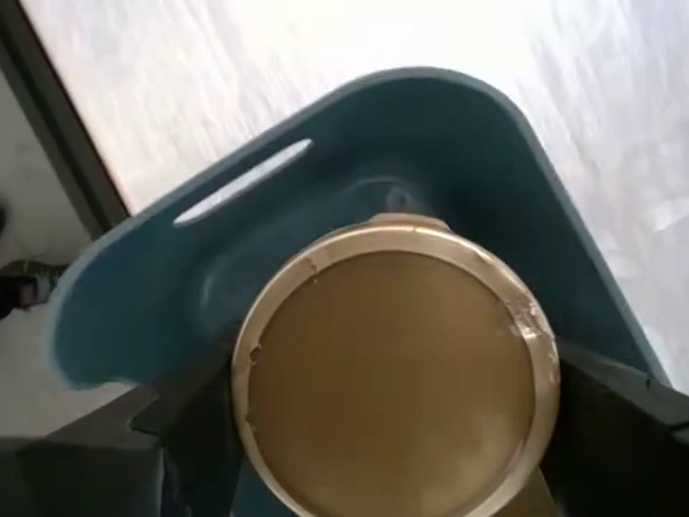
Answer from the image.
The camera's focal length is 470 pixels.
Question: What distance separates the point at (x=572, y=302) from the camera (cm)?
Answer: 13.5

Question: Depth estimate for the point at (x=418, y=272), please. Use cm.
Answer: 8.2

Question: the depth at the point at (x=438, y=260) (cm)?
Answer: 8.1

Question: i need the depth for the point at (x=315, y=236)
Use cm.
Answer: 19.8

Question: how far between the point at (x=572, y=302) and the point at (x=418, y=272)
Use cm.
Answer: 7.6

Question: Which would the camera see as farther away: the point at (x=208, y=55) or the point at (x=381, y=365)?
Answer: point at (x=208, y=55)

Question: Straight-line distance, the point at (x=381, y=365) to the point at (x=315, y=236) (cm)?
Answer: 12.0

